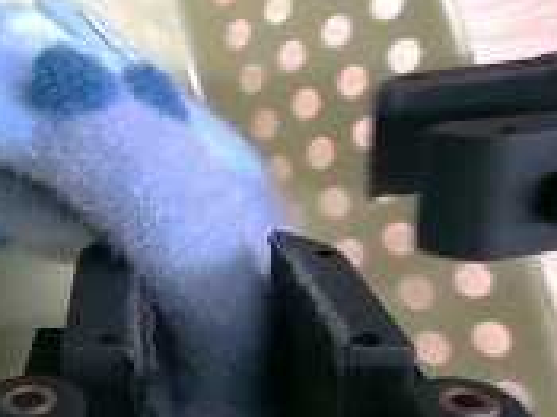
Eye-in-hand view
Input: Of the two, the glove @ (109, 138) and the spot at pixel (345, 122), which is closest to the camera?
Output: The glove @ (109, 138).
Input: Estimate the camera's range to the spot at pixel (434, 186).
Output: 12.7 centimeters.
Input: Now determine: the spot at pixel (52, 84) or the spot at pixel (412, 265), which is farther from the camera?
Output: The spot at pixel (412, 265).
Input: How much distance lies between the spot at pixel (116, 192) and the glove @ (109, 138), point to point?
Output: 0.7 centimeters.
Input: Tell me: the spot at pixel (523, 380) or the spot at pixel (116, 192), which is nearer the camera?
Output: The spot at pixel (116, 192).
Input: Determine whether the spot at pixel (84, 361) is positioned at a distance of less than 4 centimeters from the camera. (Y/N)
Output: N.
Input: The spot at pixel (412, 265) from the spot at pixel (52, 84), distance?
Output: 13.3 centimeters.
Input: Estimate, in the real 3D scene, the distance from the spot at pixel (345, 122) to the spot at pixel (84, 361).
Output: 14.6 centimeters.
